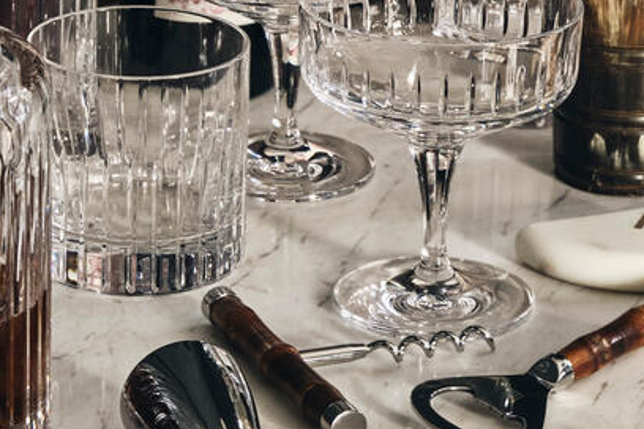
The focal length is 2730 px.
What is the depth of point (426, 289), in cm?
106.4
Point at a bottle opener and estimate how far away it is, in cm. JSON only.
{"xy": [572, 363], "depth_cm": 100.6}
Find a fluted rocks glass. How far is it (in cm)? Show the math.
Location: (146, 149)
Edge pixels: (142, 7), (149, 294)
Size in the image = sqrt((149 - 142)^2 + (294 - 7)^2) = 287 px
Physical size ≈ 11.1 cm
Distance = focal length * physical size / size in the image = 2730 * 11.1 / 287 = 105.6 cm
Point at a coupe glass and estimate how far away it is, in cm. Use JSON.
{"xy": [438, 103], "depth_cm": 102.2}
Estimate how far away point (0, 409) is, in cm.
91.5
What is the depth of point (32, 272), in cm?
92.4
